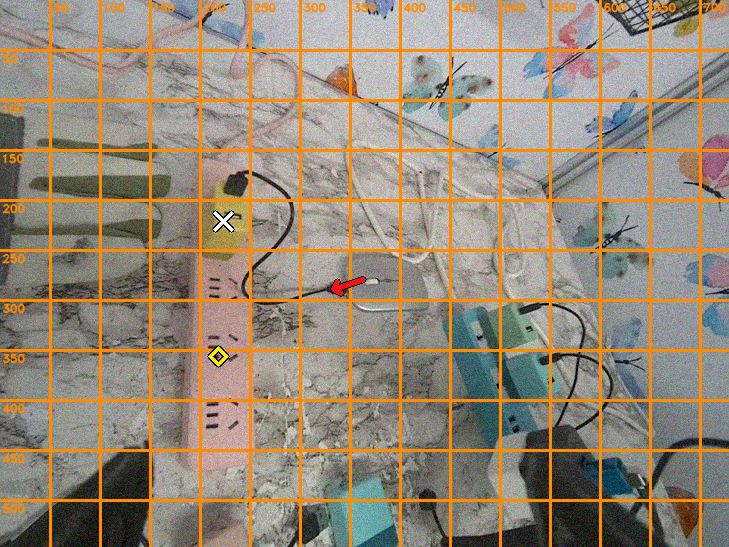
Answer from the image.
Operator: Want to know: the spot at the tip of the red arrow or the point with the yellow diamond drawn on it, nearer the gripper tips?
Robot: The point with the yellow diamond drawn on it
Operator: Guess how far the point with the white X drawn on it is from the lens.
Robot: 26.7 cm
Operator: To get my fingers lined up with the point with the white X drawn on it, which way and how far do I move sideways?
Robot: Left 7.5 cm
